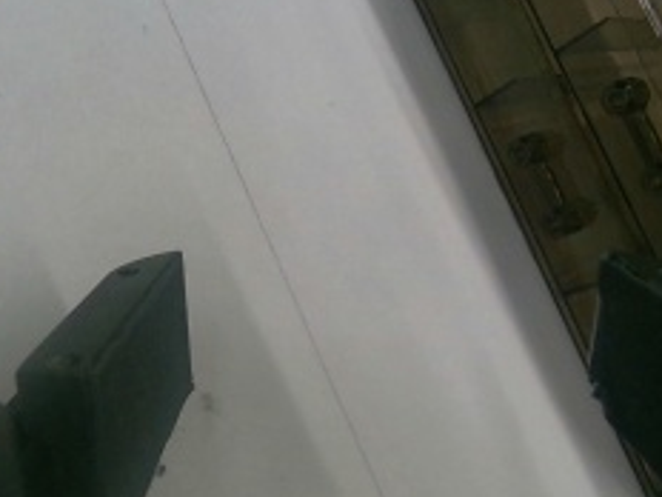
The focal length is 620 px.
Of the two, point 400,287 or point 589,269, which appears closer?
point 400,287

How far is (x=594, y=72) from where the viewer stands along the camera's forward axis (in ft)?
0.594

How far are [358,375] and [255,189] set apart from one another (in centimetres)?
5.3

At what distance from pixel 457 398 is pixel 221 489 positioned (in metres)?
0.073

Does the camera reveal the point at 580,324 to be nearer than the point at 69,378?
No

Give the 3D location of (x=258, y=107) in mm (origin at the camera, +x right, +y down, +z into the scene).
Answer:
(-19, -37, 164)

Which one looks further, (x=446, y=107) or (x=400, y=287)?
(x=446, y=107)

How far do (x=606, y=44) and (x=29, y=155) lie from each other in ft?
0.506

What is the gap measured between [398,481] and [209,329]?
0.196ft

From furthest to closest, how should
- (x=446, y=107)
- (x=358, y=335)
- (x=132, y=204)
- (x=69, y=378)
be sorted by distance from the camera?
(x=446, y=107) → (x=358, y=335) → (x=132, y=204) → (x=69, y=378)

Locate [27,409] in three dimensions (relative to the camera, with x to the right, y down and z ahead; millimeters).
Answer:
(-32, 17, 65)

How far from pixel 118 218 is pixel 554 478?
143 millimetres

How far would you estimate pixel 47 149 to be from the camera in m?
0.128

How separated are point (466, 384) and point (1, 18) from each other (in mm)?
145

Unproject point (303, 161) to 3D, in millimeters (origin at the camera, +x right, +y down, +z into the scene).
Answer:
(-7, -23, 167)

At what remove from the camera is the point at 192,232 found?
0.141 m

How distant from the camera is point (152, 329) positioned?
83mm

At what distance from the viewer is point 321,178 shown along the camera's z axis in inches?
6.63

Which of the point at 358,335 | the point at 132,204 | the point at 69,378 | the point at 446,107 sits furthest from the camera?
the point at 446,107

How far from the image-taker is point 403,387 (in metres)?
0.160

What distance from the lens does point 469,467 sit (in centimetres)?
16.4

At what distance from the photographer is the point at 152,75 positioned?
5.85 inches

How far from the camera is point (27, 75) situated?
131 millimetres
